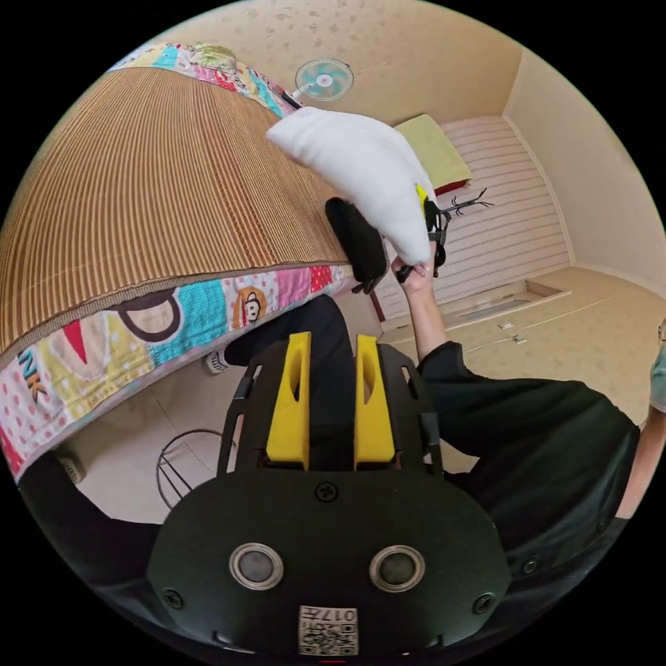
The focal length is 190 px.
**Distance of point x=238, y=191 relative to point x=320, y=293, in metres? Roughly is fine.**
about 0.37 metres

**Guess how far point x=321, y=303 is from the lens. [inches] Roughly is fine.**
about 22 inches

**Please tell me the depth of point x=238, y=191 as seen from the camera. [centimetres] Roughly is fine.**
about 34 centimetres

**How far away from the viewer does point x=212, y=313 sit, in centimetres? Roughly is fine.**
about 28 centimetres

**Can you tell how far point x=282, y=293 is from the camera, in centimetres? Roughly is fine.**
about 42 centimetres

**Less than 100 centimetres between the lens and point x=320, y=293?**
yes

